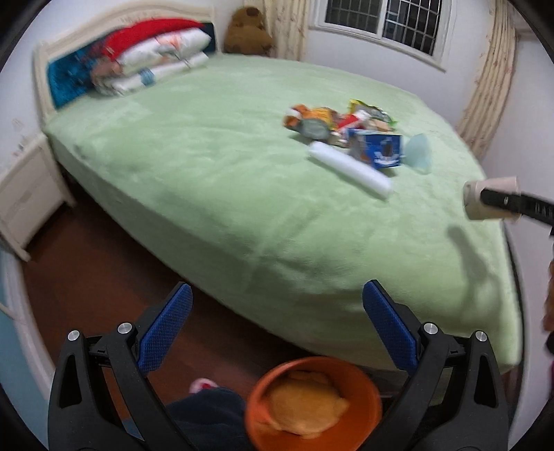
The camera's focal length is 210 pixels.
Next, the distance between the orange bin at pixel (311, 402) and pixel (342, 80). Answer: about 1.325 m
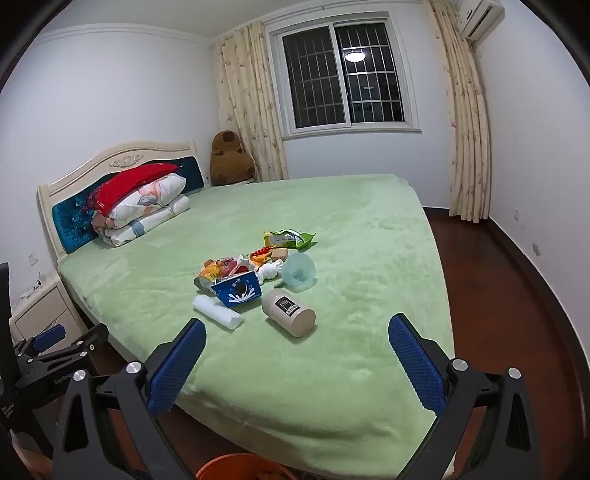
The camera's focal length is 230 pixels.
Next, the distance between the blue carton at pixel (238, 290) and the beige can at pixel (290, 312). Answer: about 0.124 m
